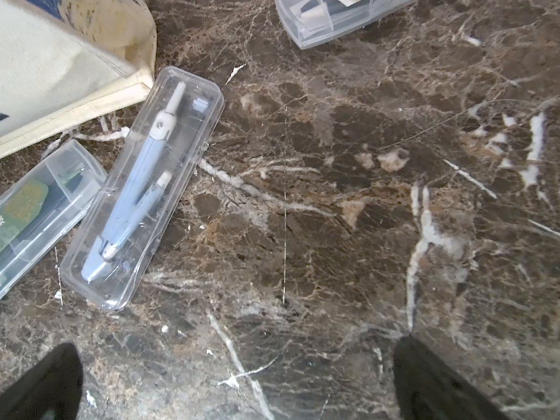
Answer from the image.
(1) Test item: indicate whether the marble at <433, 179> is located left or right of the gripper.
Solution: Right.
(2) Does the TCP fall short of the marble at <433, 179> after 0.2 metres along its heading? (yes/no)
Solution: No.
